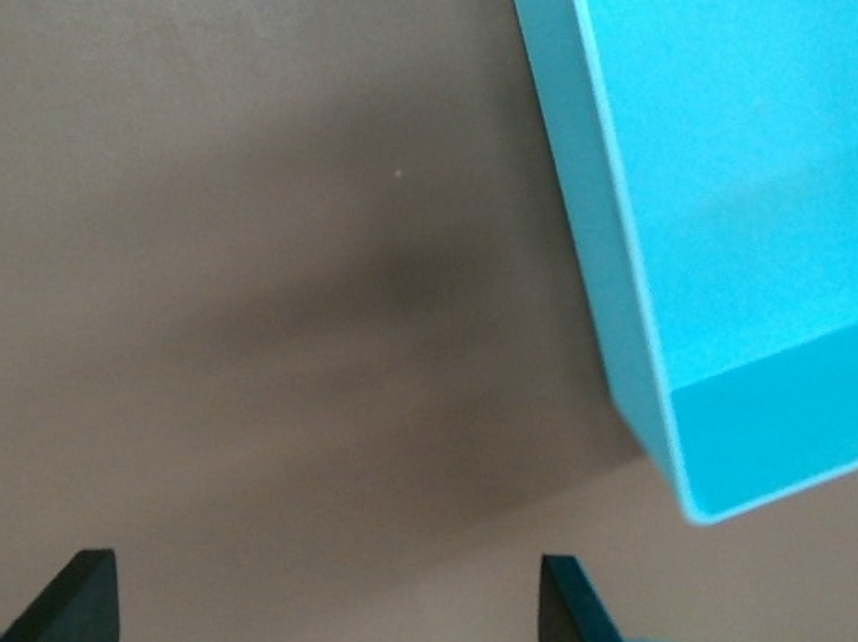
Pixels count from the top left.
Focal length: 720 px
[request] how far is the hand from the teal bin at (747, 30) at the finger tips
Measure in m.
[reply] 0.348 meters
